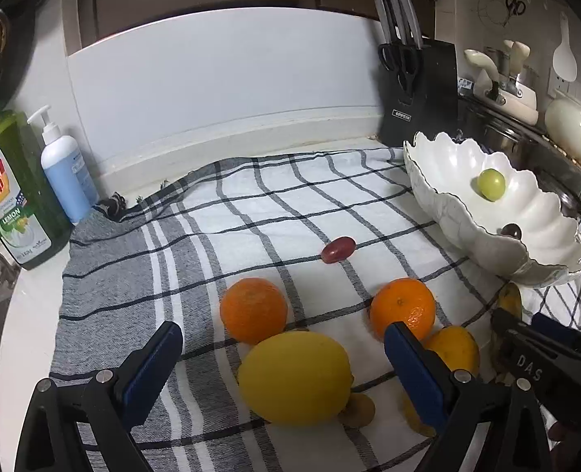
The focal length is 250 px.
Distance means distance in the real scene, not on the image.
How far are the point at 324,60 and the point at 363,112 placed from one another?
13.7 centimetres

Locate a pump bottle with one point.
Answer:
(65, 171)

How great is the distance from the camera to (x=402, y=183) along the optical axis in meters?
0.33

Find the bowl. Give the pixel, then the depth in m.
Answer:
(450, 204), 0.183 m

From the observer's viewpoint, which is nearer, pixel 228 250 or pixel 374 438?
pixel 374 438

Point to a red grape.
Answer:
(338, 250)

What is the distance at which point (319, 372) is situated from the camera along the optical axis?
0.11 m

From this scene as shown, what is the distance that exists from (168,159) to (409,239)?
13.64 inches

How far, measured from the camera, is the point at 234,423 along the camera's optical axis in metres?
0.12

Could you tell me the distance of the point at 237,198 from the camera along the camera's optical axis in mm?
300

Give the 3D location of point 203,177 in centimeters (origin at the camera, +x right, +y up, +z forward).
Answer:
(-11.6, 8.0, 31.6)

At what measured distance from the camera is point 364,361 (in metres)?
0.15

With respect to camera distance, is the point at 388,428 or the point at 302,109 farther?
the point at 302,109

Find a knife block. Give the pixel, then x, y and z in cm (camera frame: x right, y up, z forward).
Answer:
(419, 94), at (21.6, 24.1, 33.3)

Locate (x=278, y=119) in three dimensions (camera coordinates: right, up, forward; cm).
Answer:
(-1.8, 19.6, 39.1)

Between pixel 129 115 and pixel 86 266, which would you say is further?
pixel 129 115

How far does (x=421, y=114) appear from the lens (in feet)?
1.14

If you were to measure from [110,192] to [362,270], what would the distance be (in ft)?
1.23

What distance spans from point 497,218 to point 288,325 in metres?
0.32

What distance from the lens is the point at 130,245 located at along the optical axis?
24.3 centimetres

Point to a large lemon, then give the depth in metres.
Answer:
(294, 378), 0.104 metres

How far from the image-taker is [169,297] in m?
0.20
